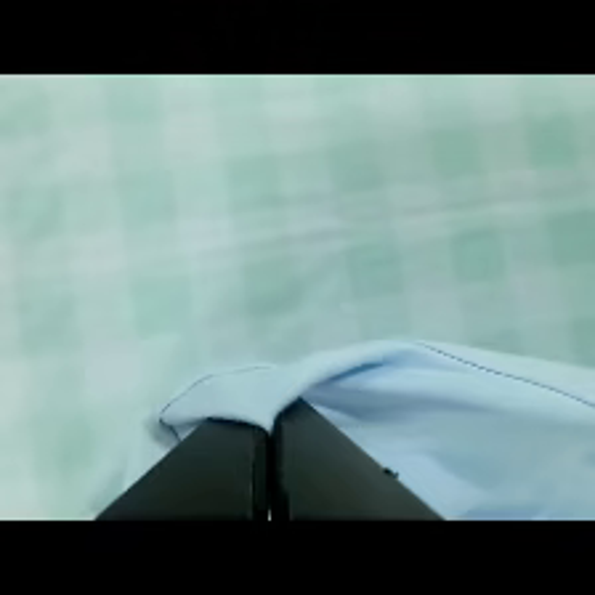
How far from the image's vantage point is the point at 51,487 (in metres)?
0.43

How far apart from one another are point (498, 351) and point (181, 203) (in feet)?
0.82

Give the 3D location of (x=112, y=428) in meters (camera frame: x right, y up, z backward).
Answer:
(-0.112, -0.083, -0.434)

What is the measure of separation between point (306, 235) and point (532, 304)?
17.4 centimetres

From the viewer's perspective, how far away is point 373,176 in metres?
0.47

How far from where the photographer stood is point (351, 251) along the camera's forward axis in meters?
0.47

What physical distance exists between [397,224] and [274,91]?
0.441 ft

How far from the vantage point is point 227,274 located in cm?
45.5

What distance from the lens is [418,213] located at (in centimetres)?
47.3

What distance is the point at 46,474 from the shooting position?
0.43m

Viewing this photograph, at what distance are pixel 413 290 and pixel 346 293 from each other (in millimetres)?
49

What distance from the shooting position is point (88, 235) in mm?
449

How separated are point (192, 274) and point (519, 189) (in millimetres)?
254

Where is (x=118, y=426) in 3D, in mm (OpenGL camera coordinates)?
(-108, -81, -434)

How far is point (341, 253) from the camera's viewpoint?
464 mm

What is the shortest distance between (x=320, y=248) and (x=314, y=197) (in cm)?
3.8

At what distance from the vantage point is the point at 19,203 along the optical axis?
44.6cm

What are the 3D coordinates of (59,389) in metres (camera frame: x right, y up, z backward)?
(-0.148, -0.055, -0.434)
